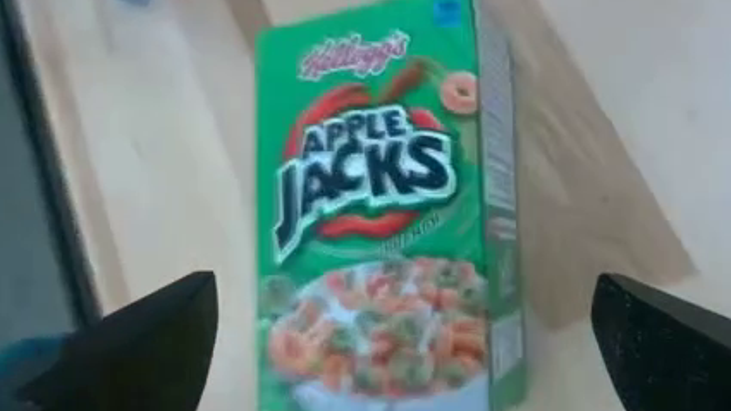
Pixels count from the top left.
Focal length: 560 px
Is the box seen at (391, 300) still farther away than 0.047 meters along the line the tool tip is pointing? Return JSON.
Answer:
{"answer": false}
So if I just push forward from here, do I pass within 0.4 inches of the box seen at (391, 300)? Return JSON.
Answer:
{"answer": false}
